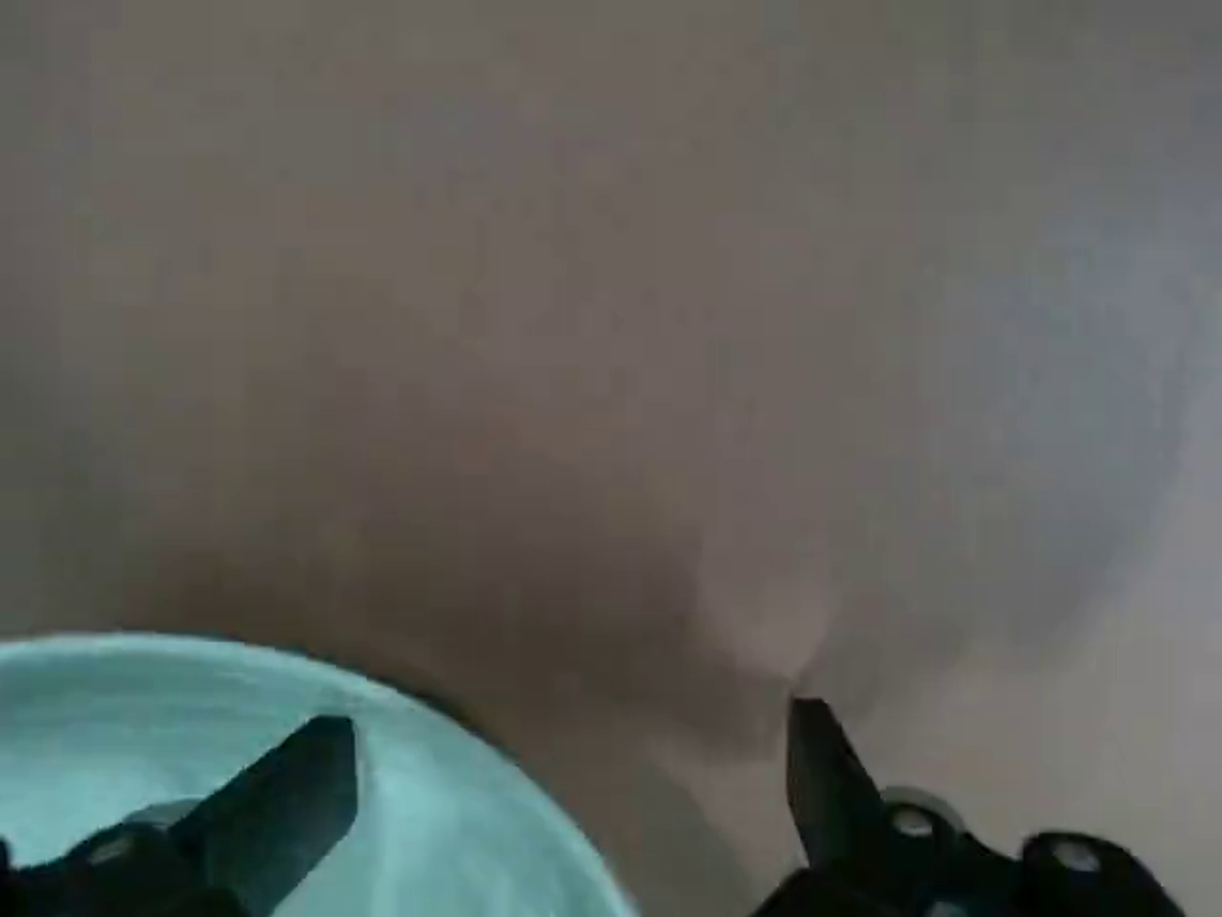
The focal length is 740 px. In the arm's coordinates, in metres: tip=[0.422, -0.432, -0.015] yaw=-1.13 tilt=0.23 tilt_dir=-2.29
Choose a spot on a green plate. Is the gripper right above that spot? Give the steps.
Green plate: at (449, 812)
Going straight down, the gripper lands at: (575, 709)
Gap right in the image ≈ -0.025 m
Gap up in the image ≈ -0.014 m
Image right, in the arm's axes = (cos(yaw), sin(yaw)) = (cos(-1.13), sin(-1.13)) = (0.427, -0.904)
Image up, in the arm's axes = (-sin(yaw), cos(yaw)) = (0.904, 0.427)
Move = gap right × image right + gap up × image up = -0.025 × (0.427, -0.904) + (-0.014) × (0.904, 0.427) = (-0.023, 0.017) m
New position = tip + move = (0.422, -0.432) + (-0.023, 0.017) = (0.399, -0.415) m
Distance to move = √((-0.023)² + 0.017²) = 0.029 m
Lined up (within 0.02 m)? 0.029 ≥ 0.02, so no
